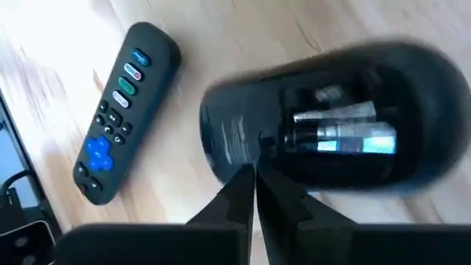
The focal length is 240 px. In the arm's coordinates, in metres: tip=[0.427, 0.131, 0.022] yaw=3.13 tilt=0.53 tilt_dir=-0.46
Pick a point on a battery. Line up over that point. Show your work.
Battery: pixel (346, 140)
Where the gripper would land: (276, 158)
Error right in the picture ≈ 0.036 m
Error up in the picture ≈ 0.017 m
Picture right, in the arm's axes = (cos(yaw), sin(yaw)) = (cos(3.13), sin(3.13)) = (-1.000, 0.012)
Picture up, in the arm's axes = (-sin(yaw), cos(yaw)) = (-0.012, -1.000)
Move = error right · picture right + error up · picture up = 0.036 · (-1.000, 0.012) + 0.017 · (-0.012, -1.000) = (-0.036, -0.017) m
Target = tip + move = (0.427, 0.131) + (-0.036, -0.017) = (0.391, 0.114) m
Distance to move = √((-0.036)² + (-0.017)²) = 0.040 m
Lined up before moving (within 0.02 m)? 0.040 ≥ 0.02, so no
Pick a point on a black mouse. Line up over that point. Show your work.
Black mouse: pixel (331, 125)
Where the gripper would land: (276, 158)
Error right in the picture ≈ 0.031 m
Error up in the picture ≈ 0.023 m
Picture right, in the arm's axes = (cos(yaw), sin(yaw)) = (cos(3.13), sin(3.13)) = (-1.000, 0.012)
Picture up, in the arm's axes = (-sin(yaw), cos(yaw)) = (-0.012, -1.000)
Move = error right · picture right + error up · picture up = 0.031 · (-1.000, 0.012) + 0.023 · (-0.012, -1.000) = (-0.031, -0.023) m
Target = tip + move = (0.427, 0.131) + (-0.031, -0.023) = (0.396, 0.108) m
Distance to move = √((-0.031)² + (-0.023)²) = 0.039 m
Lined up before moving (within 0.02 m)? 0.039 ≥ 0.02, so no
